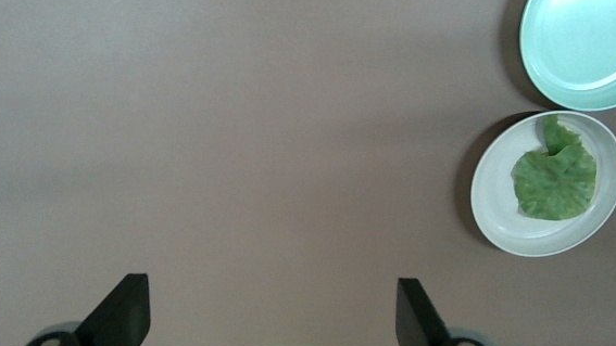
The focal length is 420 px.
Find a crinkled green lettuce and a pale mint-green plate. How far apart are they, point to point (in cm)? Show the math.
Crinkled green lettuce: at (553, 180), depth ≈ 53.9 cm
Pale mint-green plate: at (582, 23), depth ≈ 49.5 cm
Gap in the image plane ≈ 19.1 cm
Depth gap = 53.9 - 49.5 = 4.4 cm
Straight-line distance = √(gap in the image plane² + depth gap²) = √(19.1² + 4.4²) = 19.6 cm
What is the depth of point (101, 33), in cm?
47.6
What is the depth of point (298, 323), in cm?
59.1
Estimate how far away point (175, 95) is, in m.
0.50
